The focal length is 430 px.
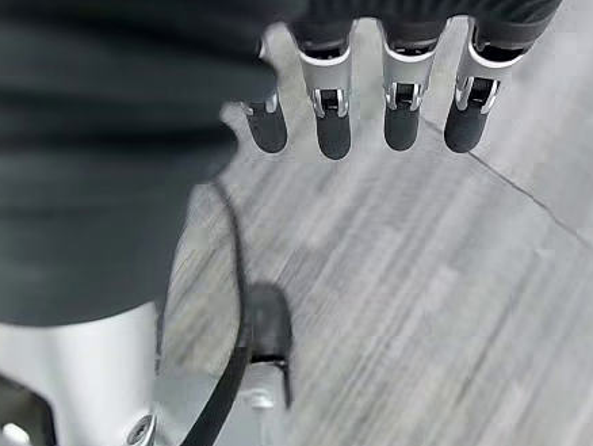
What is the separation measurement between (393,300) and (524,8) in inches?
18.95

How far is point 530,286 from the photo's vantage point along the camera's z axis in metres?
0.550

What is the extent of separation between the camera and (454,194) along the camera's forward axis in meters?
0.571

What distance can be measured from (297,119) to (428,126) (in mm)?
182

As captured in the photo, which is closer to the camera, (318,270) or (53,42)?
(53,42)

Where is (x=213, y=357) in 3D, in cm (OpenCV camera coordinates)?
(-9.8, 15.8, 50.1)

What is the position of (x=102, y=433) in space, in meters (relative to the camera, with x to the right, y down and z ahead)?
(-0.034, 0.037, 0.074)

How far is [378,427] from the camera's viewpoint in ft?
1.646

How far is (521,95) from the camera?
2.016 ft

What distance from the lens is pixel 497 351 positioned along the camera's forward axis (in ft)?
1.740

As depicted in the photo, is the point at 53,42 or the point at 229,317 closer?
the point at 53,42

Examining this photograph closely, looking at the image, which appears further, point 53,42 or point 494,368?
point 494,368

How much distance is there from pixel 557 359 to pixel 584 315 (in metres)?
0.073

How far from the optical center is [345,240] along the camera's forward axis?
554 mm

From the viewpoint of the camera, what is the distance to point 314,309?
53.2 cm

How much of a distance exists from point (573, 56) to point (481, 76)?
652 millimetres

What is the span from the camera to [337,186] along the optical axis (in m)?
0.570

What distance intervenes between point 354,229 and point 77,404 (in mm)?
501

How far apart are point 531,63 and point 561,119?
0.311 ft

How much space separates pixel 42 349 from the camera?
0.062 m

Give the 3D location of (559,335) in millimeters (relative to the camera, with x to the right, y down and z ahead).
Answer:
(348, 148, 541)
